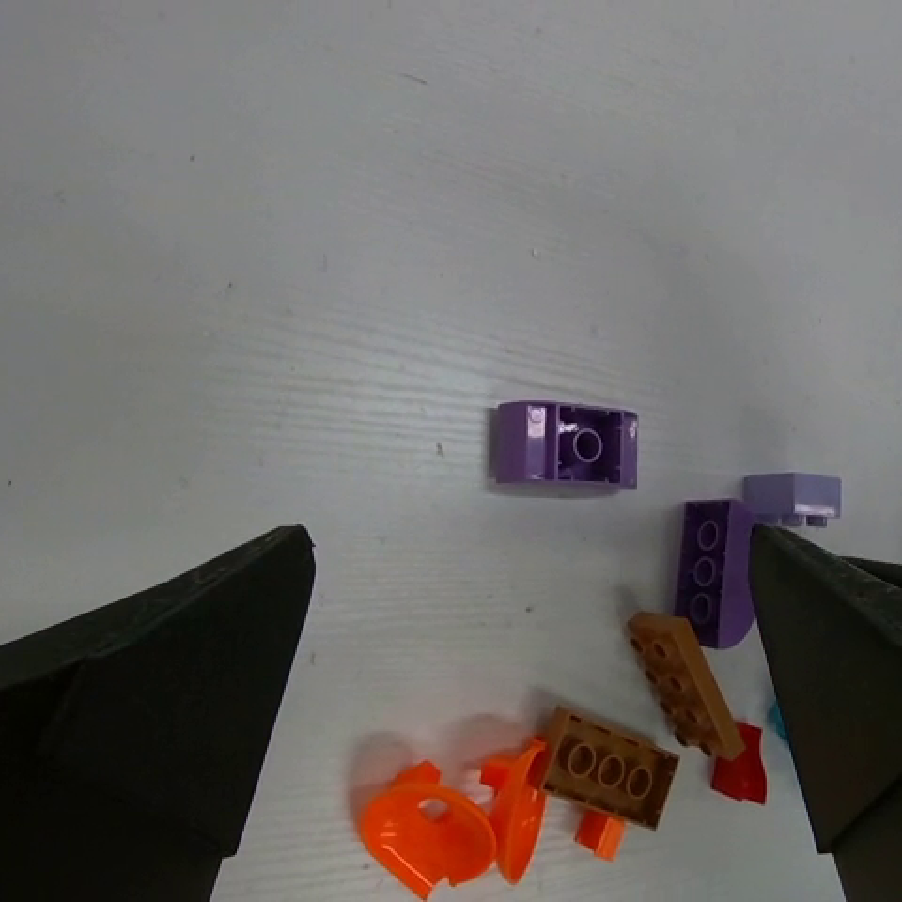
If the gripper pushed the brown lego at (688, 694) sideways away from itself, which way would the brown lego at (688, 694) slide, left or right, from the camera's view? -> right
Tapping the red block at (739, 778) on its left edge sends it which way, toward the centre or away from the centre of the image? -> away from the centre
Nudging the brown lego at (688, 694) sideways with fingers on its right side in the camera's view: away from the gripper or toward the gripper? -> toward the gripper
